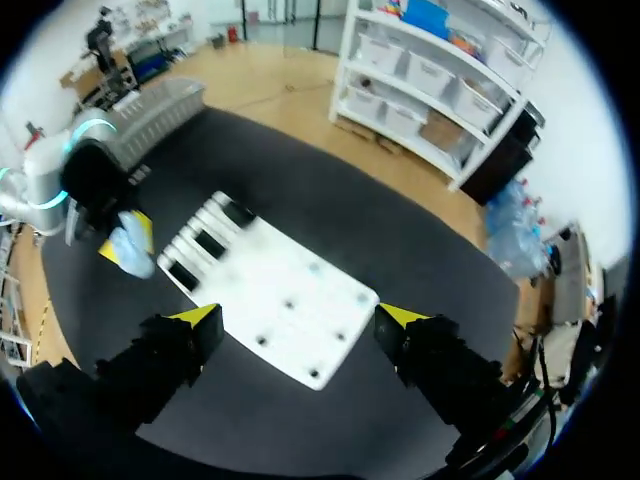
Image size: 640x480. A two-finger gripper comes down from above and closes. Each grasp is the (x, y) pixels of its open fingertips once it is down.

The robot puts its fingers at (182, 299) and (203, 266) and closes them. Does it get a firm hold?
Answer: Yes

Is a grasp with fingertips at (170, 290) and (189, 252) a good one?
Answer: Yes

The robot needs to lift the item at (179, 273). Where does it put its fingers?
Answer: [[178, 289], [195, 266]]

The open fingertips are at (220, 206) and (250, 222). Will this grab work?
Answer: No

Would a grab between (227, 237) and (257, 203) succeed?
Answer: Yes

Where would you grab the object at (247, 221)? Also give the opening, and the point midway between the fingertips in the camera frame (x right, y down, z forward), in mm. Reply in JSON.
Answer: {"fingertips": [[229, 230], [249, 206]], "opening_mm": 47, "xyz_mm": [-100, -22, 301]}

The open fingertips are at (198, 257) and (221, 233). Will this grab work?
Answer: Yes

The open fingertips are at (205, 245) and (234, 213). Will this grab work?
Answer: No

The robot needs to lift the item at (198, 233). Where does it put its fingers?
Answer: [[202, 257], [221, 235]]

